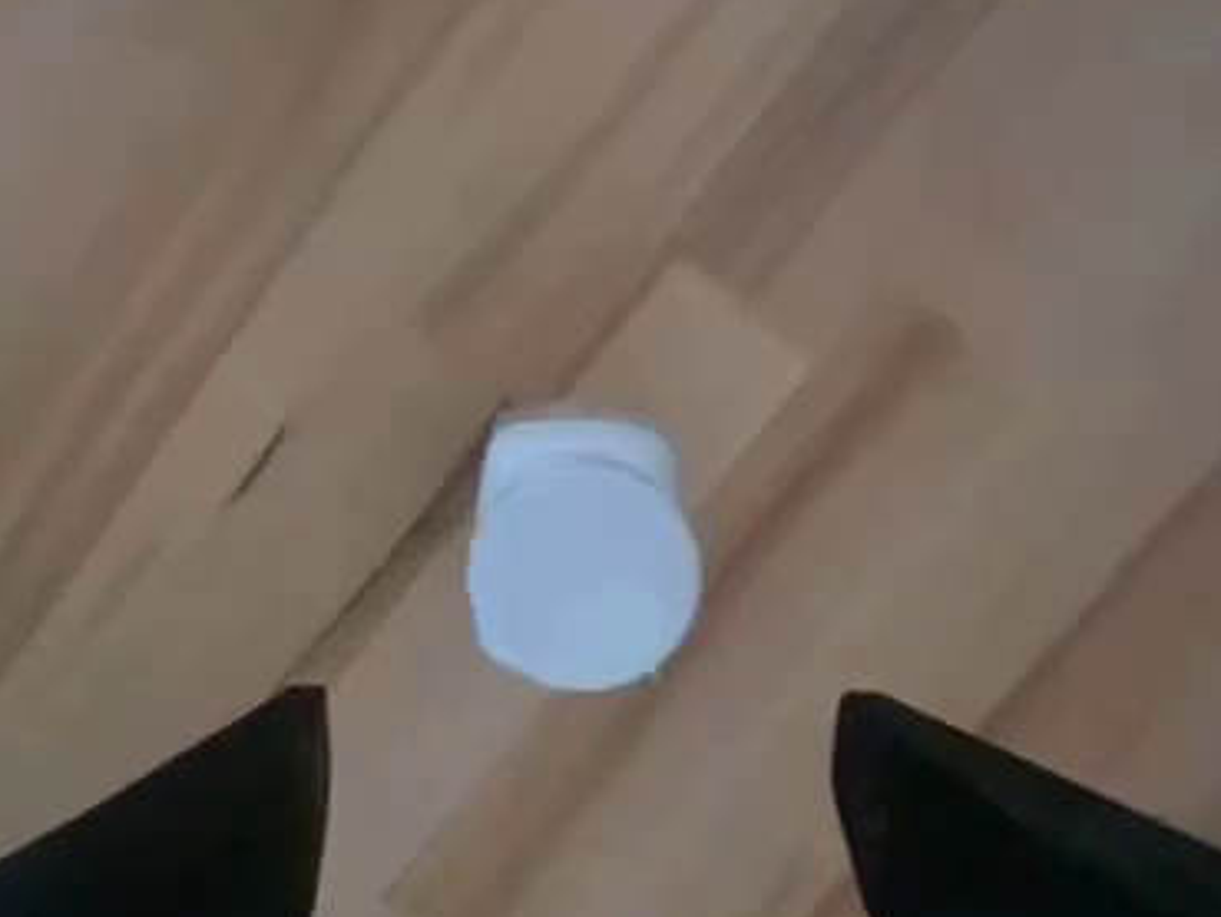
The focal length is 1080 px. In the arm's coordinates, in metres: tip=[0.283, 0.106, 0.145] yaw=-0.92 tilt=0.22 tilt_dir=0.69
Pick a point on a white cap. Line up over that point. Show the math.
White cap: pixel (580, 557)
Going straight down, the gripper lands at: (569, 618)
Gap right in the image ~ 0.001 m
Gap up in the image ~ 0.010 m
Image right, in the arm's axes = (cos(yaw), sin(yaw)) = (cos(-0.92), sin(-0.92)) = (0.606, -0.796)
Image up, in the arm's axes = (-sin(yaw), cos(yaw)) = (0.796, 0.606)
Move = gap right * image right + gap up * image up = 0.001 * (0.606, -0.796) + 0.010 * (0.796, 0.606) = (0.009, 0.005) m
Target = tip + move = (0.283, 0.106) + (0.009, 0.005) = (0.292, 0.111) m
Length of the move = sqrt(0.009**2 + 0.005**2) = 0.010 m
Lined up to begin with (within 0.02 m)? 0.010 < 0.02, so yes
